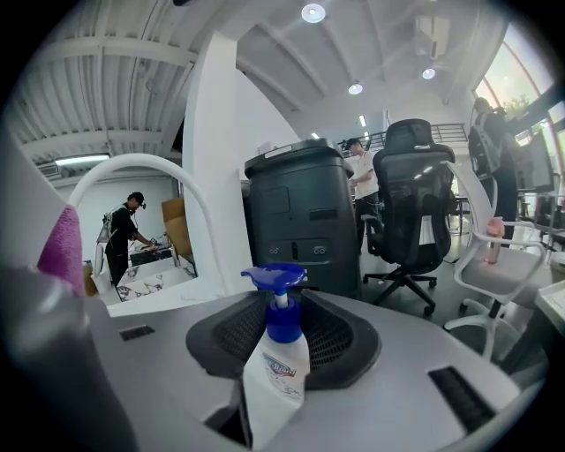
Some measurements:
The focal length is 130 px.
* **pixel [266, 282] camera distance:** 9.2 centimetres
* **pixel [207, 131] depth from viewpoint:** 50.3 centimetres
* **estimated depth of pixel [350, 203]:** 56.5 centimetres
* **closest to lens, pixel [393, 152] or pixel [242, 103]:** pixel [393, 152]
